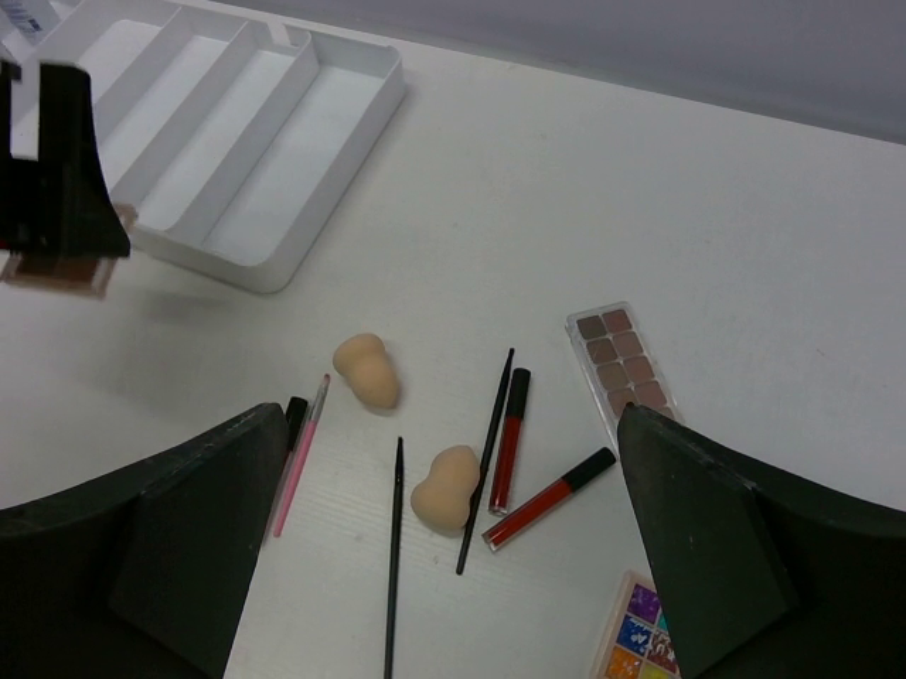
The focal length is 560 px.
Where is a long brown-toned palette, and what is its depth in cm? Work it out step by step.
Pixel: (623, 365)
Edges: (588, 381), (648, 356)
Apparent span = sqrt((648 - 588)^2 + (381 - 356)^2) = 65 px
Physical span ≈ 4.9 cm
Distance from the camera = focal length * physical span / apparent span = 560 * 4.9 / 65 = 42.2 cm
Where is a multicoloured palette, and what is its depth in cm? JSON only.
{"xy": [644, 644], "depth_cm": 32.5}
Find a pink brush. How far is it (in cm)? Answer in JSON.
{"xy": [300, 456], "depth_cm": 38.7}
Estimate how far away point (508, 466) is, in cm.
37.2
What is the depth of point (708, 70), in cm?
54.0
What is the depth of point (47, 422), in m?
0.41
